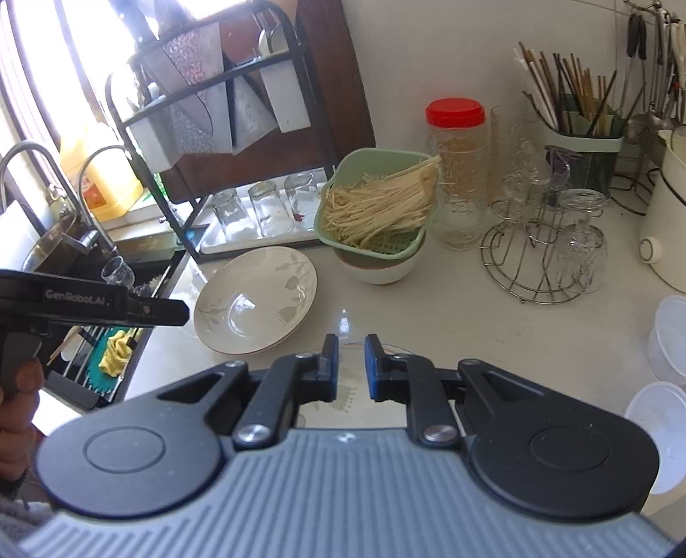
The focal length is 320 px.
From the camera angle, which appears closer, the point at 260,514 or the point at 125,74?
the point at 260,514

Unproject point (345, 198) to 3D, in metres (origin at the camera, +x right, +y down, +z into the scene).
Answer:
(-0.003, -0.080, 0.381)

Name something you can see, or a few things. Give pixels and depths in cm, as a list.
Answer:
- plate (257, 300): 44.1 cm

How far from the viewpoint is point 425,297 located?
39.0cm

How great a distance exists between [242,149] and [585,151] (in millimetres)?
517

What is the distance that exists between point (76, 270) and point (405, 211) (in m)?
0.975

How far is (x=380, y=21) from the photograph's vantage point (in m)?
0.375

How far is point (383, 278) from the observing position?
0.378 m

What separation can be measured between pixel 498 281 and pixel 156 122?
516 mm

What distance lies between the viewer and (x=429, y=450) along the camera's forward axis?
5.0 centimetres

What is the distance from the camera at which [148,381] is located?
37.3cm

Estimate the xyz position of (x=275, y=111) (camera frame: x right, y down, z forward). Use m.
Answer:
(-0.091, -0.191, 0.359)

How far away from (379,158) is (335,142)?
0.341 ft

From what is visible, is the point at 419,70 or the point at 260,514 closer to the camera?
the point at 260,514

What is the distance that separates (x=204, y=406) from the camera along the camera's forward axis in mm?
62

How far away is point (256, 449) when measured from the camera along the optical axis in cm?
5.2

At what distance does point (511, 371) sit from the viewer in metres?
0.296

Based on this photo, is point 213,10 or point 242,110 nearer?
point 213,10
